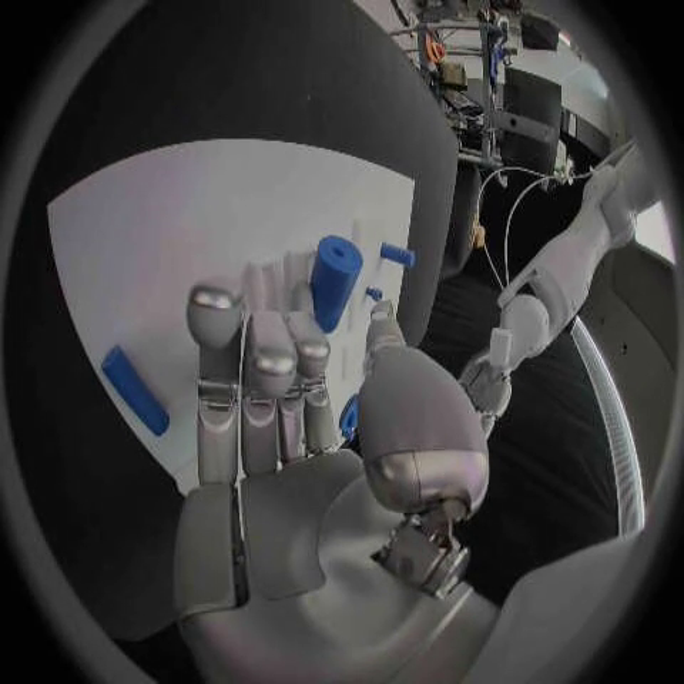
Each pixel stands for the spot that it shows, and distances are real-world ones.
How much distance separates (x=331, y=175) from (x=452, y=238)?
4.343 ft

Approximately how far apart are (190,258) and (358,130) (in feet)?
0.562

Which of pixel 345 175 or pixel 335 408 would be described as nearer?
pixel 345 175

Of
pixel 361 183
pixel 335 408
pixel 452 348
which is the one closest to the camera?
pixel 361 183

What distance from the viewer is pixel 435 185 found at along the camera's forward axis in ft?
1.087

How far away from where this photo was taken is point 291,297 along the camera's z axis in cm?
15.0

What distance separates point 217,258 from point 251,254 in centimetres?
2.3

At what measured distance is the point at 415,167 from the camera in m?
0.244

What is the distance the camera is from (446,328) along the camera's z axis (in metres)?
1.441

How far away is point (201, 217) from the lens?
8.0 cm

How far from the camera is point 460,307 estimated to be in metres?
1.676

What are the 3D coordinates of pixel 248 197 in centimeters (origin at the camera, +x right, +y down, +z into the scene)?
(-5.3, -7.0, 9.6)

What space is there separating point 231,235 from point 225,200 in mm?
18

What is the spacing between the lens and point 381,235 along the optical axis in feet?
0.721

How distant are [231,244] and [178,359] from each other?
67mm

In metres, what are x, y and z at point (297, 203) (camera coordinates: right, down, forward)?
(-0.029, -0.080, 0.123)

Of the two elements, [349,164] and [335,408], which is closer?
[349,164]

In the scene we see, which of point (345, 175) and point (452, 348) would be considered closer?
point (345, 175)

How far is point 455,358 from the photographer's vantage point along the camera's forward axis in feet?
3.971

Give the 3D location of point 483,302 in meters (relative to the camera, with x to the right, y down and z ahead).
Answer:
(1.664, -0.343, 1.773)

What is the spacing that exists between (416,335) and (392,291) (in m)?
0.351

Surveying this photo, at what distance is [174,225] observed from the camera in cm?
7.1

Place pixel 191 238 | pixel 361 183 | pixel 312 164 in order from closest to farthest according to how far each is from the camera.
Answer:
pixel 191 238 < pixel 312 164 < pixel 361 183
